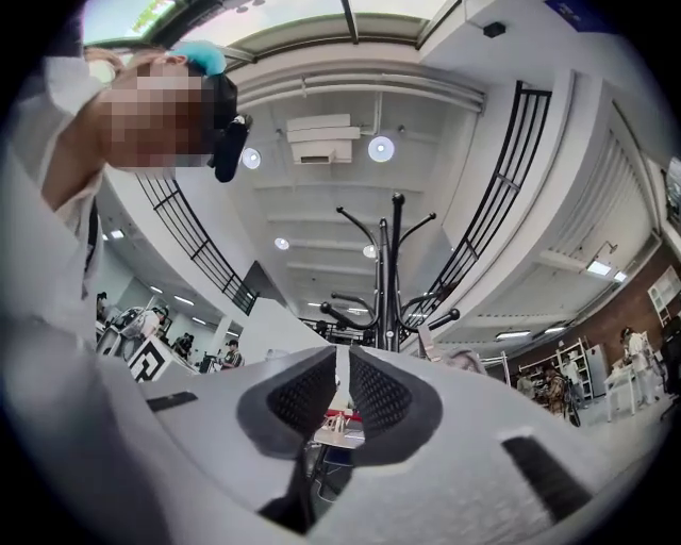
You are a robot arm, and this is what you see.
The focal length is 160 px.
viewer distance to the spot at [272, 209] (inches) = 226.1
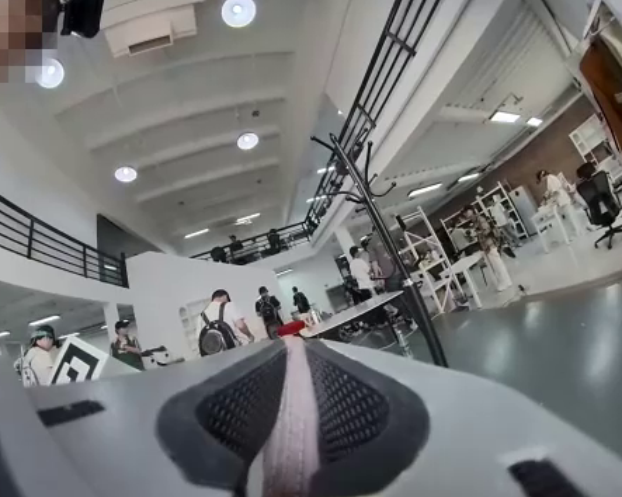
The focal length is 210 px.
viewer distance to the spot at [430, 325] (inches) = 31.6
